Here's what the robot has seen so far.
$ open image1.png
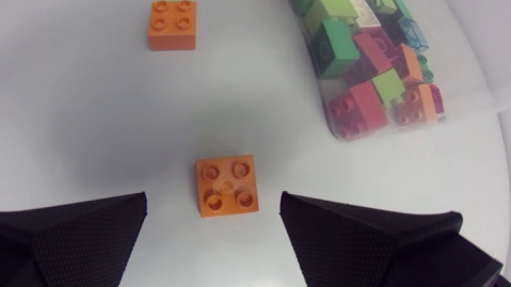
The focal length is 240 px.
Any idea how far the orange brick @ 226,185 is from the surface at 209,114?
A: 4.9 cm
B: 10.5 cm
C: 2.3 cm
A
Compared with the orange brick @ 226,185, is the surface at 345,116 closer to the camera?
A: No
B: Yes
A
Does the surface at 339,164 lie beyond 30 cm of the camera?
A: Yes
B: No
B
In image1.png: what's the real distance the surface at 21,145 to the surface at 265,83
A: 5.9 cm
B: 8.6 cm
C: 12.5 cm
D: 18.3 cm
D
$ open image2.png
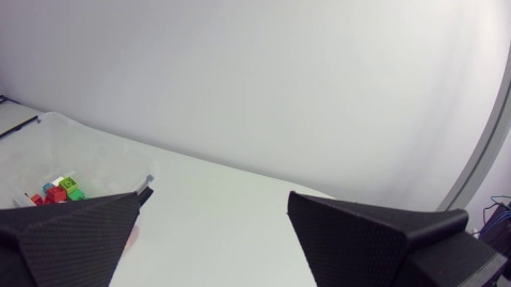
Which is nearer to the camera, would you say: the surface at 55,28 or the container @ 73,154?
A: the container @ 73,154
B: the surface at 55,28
A
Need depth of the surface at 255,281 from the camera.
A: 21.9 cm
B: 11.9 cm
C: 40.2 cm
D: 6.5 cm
C
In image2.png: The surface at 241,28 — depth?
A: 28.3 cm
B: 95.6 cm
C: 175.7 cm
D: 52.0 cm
D
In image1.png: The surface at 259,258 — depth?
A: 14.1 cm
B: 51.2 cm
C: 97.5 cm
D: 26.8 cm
A
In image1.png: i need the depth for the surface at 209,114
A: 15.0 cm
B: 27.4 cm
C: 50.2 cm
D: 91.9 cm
A
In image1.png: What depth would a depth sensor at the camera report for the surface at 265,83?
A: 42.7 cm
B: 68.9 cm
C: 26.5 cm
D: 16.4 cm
D
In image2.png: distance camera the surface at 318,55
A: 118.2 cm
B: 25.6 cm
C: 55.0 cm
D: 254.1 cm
C
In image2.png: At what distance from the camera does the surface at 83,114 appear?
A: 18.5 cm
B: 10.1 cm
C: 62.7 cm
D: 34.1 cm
C
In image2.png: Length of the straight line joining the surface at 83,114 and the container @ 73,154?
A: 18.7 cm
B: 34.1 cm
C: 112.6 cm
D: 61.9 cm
B
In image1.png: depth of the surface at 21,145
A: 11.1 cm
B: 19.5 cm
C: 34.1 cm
A
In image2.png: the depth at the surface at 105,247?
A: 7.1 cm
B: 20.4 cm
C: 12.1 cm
A
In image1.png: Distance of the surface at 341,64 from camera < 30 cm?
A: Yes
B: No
A
